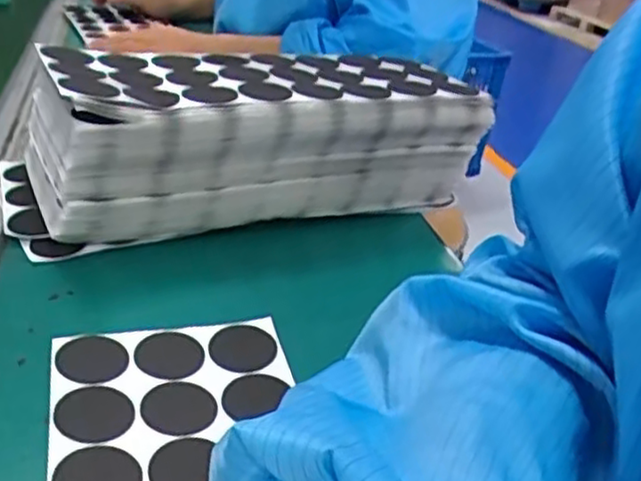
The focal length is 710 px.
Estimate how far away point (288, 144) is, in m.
0.458
